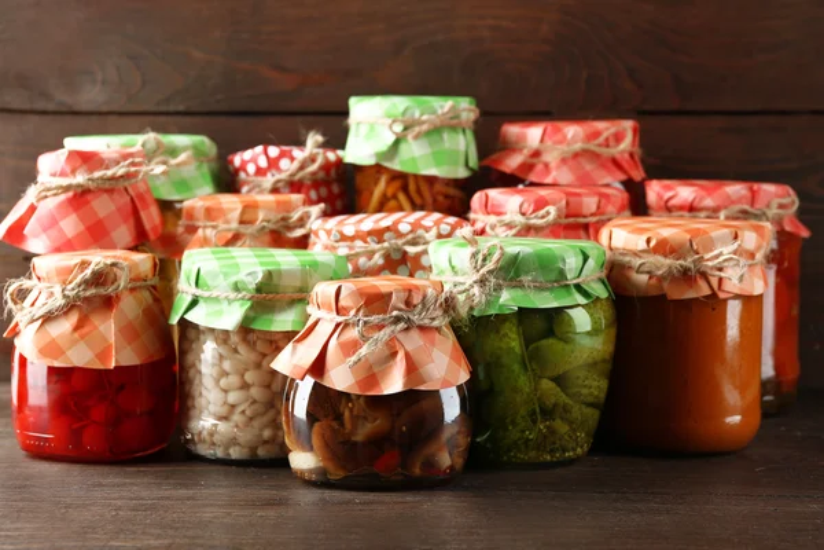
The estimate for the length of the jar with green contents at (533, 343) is 12.4 cm.
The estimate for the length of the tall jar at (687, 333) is 13.2 cm.
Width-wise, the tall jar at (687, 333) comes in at 7.8 cm.
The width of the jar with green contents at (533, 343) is 8.2 cm.
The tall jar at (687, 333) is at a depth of 95.9 cm.
